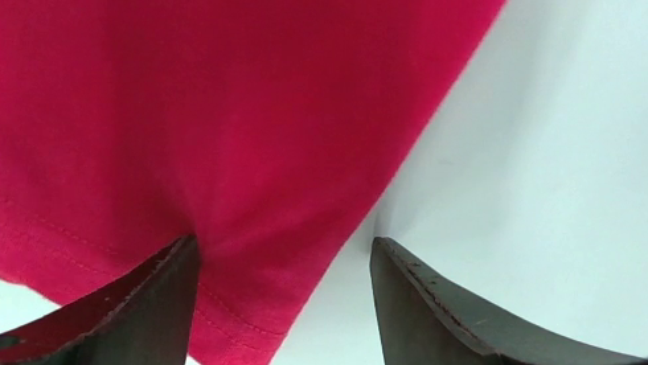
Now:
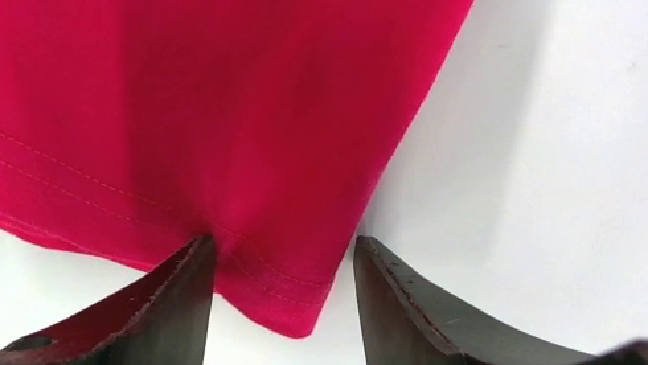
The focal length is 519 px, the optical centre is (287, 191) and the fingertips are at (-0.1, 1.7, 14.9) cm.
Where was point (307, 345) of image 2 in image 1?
out of view
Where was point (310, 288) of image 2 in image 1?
[267, 338]
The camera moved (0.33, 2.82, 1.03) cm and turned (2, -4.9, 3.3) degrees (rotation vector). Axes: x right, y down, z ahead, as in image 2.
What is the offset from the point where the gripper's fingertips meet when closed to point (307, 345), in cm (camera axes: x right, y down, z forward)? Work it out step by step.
Same point in image 1: out of view, so can't triangulate
Depth by eye ≈ 17.4 cm
Right of the camera = (x − centre x) × depth / focal length = (307 − 287) × 17.4 / 519 = 0.7 cm
Down from the camera = (y − centre y) × depth / focal length = (345 − 191) × 17.4 / 519 = 5.2 cm
Offset = (right, down, depth) − fingertips = (0.7, 5.2, 17.4) − (-0.1, 1.7, 14.9) = (0.8, 3.5, 2.5) cm
Between the fingers? no
